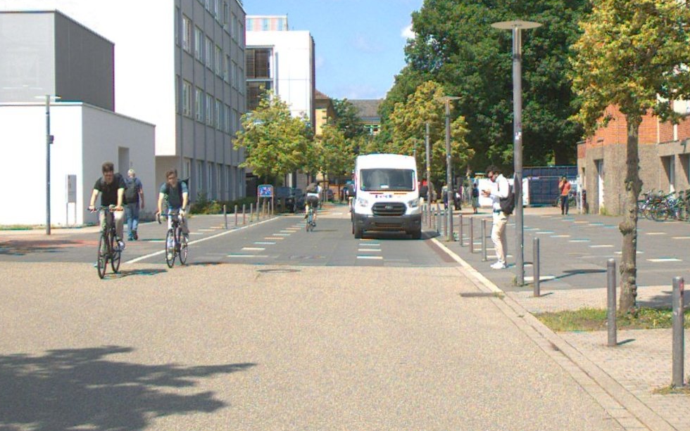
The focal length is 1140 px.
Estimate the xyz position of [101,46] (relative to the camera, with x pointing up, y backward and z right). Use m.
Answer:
(7.49, -52.76, -11.29)

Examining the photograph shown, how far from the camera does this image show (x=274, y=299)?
49.2 feet

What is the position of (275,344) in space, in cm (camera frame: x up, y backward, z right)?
(-116, -1073, -65)

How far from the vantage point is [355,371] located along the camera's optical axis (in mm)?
9236

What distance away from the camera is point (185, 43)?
6635cm

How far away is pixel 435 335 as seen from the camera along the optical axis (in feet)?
37.7

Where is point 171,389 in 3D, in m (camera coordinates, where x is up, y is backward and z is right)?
(-1.20, -8.29, -1.25)

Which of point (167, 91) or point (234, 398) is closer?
point (234, 398)

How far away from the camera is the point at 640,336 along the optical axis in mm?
11194

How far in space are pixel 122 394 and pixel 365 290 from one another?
810cm

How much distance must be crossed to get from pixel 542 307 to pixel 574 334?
99.2 inches

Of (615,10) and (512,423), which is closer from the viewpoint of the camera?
(512,423)

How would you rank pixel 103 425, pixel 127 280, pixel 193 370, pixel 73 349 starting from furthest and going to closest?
pixel 127 280 → pixel 73 349 → pixel 193 370 → pixel 103 425

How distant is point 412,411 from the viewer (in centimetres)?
774

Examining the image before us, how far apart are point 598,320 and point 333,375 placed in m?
4.87

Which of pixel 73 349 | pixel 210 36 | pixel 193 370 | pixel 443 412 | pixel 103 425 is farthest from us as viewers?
pixel 210 36

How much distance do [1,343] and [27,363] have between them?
1165mm

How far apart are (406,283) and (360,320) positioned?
4.71 metres

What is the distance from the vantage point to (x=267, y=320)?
41.0 ft

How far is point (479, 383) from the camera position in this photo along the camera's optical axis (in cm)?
874

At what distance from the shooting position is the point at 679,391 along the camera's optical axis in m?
8.21

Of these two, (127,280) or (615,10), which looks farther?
(127,280)

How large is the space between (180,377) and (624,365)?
362cm
